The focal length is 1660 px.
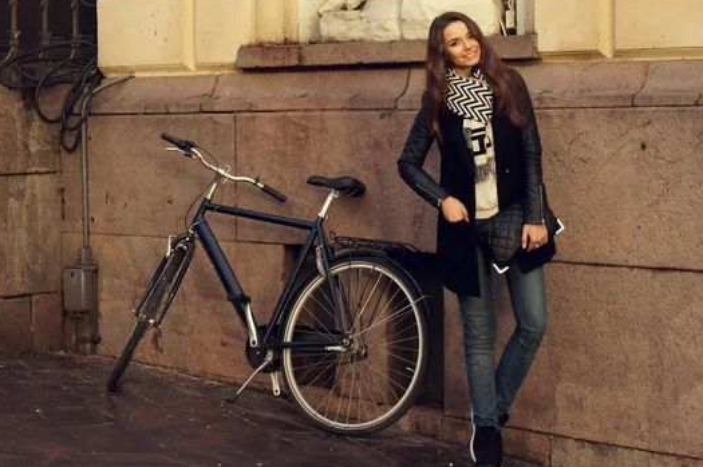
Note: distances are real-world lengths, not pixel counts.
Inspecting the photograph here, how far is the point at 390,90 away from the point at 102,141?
2.16 meters

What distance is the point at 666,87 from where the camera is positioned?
21.6 feet

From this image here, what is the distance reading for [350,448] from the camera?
23.7 ft

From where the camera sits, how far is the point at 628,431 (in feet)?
22.1

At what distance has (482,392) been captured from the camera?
666 cm

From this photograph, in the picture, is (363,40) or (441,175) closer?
(441,175)

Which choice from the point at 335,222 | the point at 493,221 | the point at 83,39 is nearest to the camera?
the point at 493,221

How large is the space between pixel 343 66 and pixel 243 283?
1.26 meters

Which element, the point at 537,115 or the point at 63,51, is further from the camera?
the point at 63,51

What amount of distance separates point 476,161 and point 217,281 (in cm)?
243

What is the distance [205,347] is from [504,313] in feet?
6.70

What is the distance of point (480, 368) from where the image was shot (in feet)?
21.8

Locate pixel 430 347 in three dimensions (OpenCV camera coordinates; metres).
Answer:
(0.36, 0.52, 7.66)

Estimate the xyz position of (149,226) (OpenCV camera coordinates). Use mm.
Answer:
(-1087, -36, 8933)

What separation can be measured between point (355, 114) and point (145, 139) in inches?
64.2

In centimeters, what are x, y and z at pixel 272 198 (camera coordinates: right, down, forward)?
(-39, -17, 819)

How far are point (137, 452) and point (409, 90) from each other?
6.73 ft

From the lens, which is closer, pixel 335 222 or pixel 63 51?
pixel 335 222

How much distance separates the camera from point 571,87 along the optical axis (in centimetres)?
694

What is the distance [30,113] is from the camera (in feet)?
30.6

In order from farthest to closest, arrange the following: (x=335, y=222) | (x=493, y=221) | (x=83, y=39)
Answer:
(x=83, y=39), (x=335, y=222), (x=493, y=221)

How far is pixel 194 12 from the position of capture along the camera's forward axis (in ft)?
28.5

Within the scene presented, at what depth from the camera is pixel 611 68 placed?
22.4 ft
